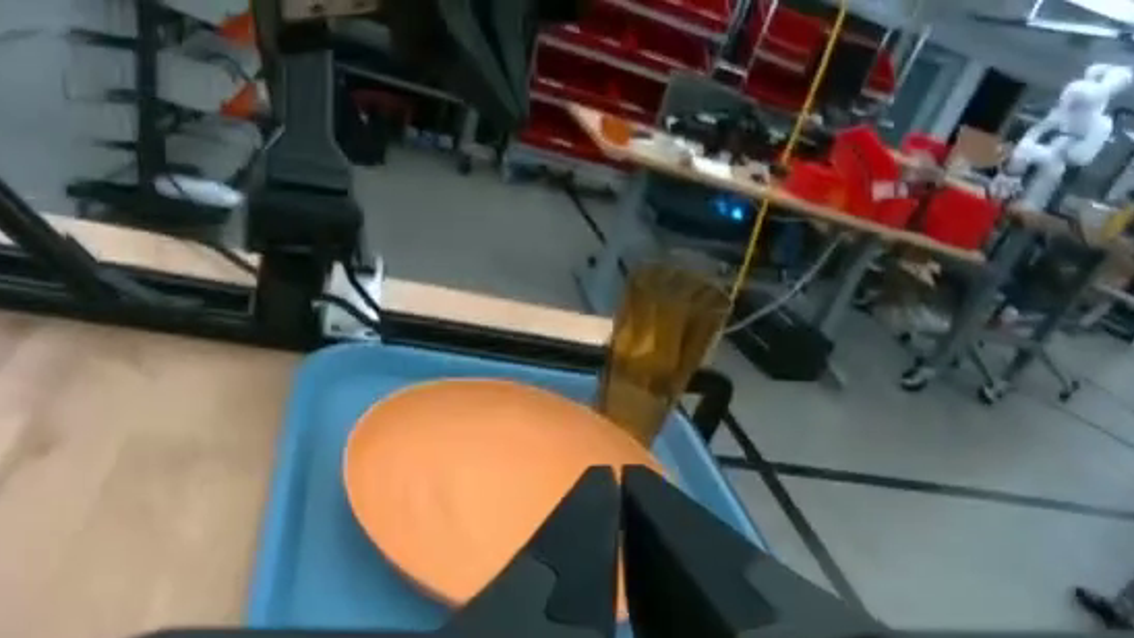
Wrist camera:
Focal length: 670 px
- Hey, quick question: would the cup be too wide for the gripper if the fingers open to 4cm? Format: JSON
- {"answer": true}
- I'm trying to figure out the layout here. Is the cup on the left or the right of the tray @ x=327, y=587 in the photo? Format: JSON
- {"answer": "right"}
- Going by the picture alone, is the tray @ x=327, y=587 up or down from the cup? One word. Format: JSON
- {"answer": "down"}
